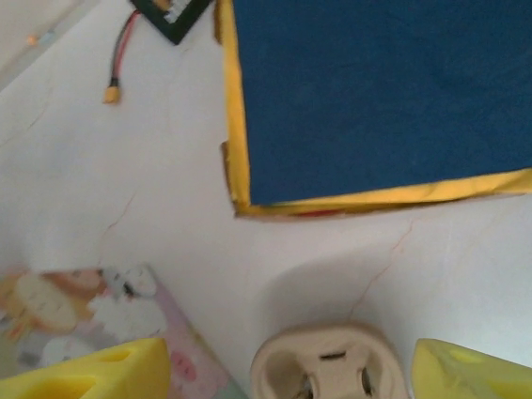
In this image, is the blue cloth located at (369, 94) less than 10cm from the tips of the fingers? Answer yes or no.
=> no
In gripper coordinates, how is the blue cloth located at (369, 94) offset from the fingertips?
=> right: 0.051m, up: 0.041m, forward: 0.181m
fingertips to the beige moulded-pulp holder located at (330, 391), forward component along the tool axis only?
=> 0.126m
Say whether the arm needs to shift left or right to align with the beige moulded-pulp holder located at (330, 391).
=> right
